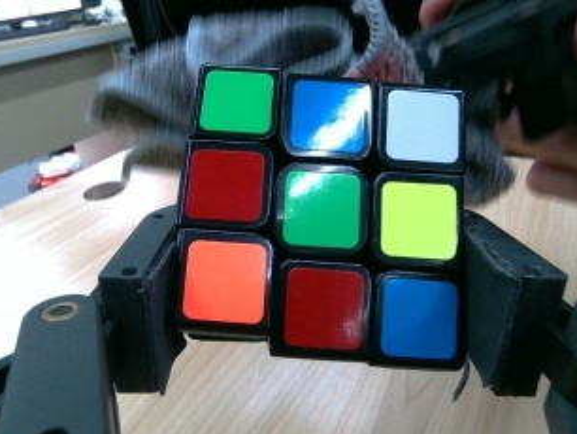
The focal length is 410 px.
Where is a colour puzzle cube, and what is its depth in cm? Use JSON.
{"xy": [319, 221], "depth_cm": 8.8}
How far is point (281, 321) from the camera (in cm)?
8.4
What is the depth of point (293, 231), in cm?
8.8
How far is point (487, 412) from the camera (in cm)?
20.6
